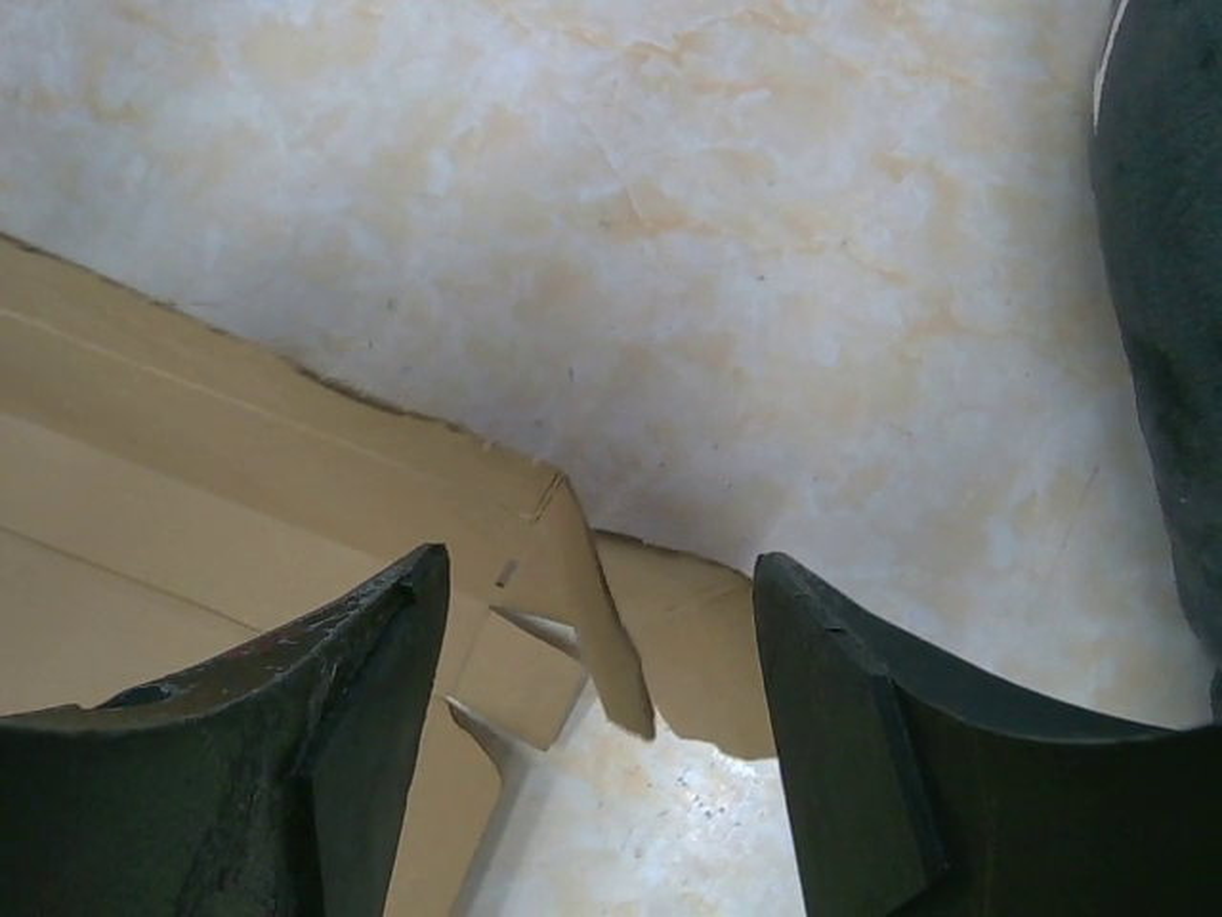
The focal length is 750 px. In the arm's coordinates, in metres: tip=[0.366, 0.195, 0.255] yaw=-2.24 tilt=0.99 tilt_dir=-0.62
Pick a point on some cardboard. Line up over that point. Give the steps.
Cardboard: pixel (197, 495)
Spot straight below the gripper: (629, 557)
Gap right in the image ~ -0.222 m
Gap up in the image ~ 0.031 m
Image right, in the arm's axes = (cos(yaw), sin(yaw)) = (cos(-2.24), sin(-2.24)) = (-0.620, -0.784)
Image up, in the arm's axes = (-sin(yaw), cos(yaw)) = (0.784, -0.620)
Move = gap right * image right + gap up * image up = -0.222 * (-0.620, -0.784) + 0.031 * (0.784, -0.620) = (0.162, 0.155) m
New position = tip + move = (0.366, 0.195) + (0.162, 0.155) = (0.528, 0.350) m
Distance to move = sqrt(0.162**2 + 0.155**2) = 0.224 m
Lined up before moving (within 0.02 m)? 0.224 >= 0.02, so no
